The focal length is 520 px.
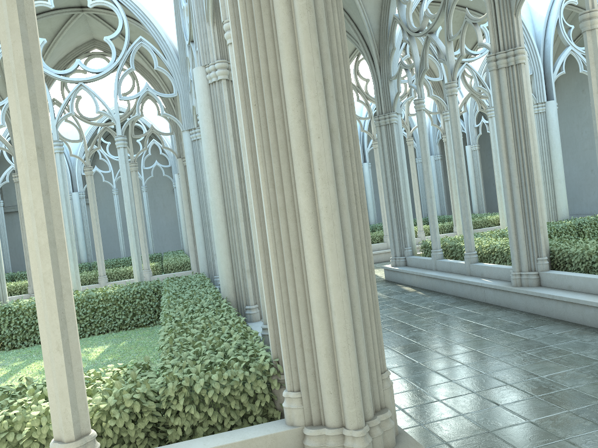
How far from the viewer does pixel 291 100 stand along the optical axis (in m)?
3.20

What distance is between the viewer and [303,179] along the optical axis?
3211 mm

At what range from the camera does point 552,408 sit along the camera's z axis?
14.7 feet

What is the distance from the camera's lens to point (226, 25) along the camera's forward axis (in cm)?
546

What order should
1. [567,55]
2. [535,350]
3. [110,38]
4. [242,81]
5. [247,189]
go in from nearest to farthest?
1. [242,81]
2. [247,189]
3. [535,350]
4. [110,38]
5. [567,55]

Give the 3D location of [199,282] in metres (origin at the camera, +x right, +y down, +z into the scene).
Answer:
(-1.87, 1.10, 9.74)

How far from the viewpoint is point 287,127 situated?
10.7 ft

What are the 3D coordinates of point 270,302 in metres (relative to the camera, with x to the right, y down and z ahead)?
(-0.21, 0.57, 3.75)

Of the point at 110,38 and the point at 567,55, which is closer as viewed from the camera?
the point at 110,38

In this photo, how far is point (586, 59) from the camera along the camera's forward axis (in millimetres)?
6694

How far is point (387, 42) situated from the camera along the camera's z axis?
12.2m

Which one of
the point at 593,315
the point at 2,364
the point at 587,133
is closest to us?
the point at 593,315

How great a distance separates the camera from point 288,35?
319 centimetres

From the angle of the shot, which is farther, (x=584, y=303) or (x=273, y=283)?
(x=584, y=303)

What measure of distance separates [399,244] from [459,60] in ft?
15.3

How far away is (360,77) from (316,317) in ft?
50.9

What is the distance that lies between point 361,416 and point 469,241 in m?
7.35

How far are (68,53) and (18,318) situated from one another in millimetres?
8742

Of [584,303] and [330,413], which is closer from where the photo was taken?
[330,413]

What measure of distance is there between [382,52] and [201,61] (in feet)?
21.9

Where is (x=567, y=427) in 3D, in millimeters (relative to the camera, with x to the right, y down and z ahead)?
(2126, 1613, 4094)

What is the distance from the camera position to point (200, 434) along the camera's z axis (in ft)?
11.6

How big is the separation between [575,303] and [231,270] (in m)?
4.67
